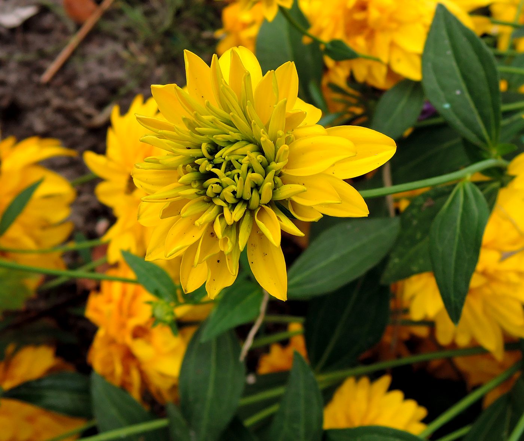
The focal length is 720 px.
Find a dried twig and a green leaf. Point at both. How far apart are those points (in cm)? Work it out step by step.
Dried twig: at (255, 327), depth: about 28.4 cm
Green leaf: at (457, 244), depth: about 25.2 cm
Gap in the image plane: about 7.9 cm
Depth gap = 28.4 - 25.2 = 3.2 cm
Straight-line distance = sqrt(gap in the image plane^2 + depth gap^2) = sqrt(7.9^2 + 3.2^2) = 8.5 cm
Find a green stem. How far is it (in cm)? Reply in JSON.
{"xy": [433, 179], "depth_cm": 24.6}
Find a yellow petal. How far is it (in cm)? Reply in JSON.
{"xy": [317, 154], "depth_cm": 20.6}
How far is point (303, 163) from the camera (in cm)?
20.9
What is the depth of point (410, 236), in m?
0.280
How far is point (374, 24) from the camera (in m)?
0.294
